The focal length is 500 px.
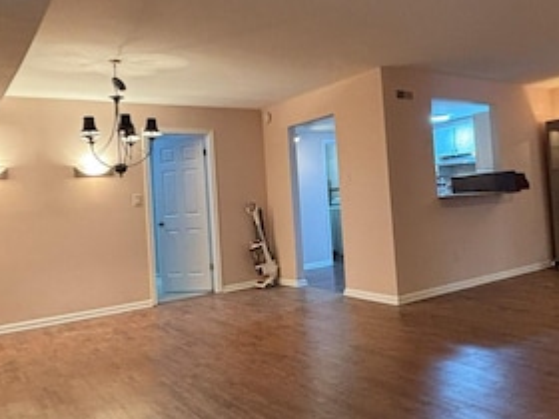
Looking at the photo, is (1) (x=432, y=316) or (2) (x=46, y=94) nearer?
(1) (x=432, y=316)

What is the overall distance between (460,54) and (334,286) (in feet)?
11.2

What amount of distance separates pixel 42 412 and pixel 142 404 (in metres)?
0.61

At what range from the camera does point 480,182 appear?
571cm

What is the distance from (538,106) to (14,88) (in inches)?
260

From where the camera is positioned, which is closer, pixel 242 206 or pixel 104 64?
pixel 104 64

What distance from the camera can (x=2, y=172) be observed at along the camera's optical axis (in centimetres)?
582

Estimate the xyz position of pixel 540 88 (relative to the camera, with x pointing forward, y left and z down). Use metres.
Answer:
(6.75, -3.86, -1.79)

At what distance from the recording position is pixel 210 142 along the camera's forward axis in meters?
7.04

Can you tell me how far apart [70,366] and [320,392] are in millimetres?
2226

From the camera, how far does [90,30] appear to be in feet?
12.5

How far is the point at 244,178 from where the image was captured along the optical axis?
726 cm

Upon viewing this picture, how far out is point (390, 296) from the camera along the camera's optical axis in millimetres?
5386

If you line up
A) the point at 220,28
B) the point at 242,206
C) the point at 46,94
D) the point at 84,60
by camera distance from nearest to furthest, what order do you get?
the point at 220,28, the point at 84,60, the point at 46,94, the point at 242,206

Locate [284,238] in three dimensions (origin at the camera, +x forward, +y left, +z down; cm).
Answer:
(718, -14, 39)

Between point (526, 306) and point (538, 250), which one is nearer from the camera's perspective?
point (526, 306)

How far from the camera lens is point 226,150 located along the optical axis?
7.13 metres

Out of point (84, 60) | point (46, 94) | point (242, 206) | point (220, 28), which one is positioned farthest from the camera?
point (242, 206)

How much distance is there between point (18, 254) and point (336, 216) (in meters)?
5.20

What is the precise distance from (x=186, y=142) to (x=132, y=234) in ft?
5.30

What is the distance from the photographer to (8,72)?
3.85 meters

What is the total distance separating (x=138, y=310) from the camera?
6426 mm

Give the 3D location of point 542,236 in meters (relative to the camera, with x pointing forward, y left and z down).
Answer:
(6.68, -3.78, 0.38)
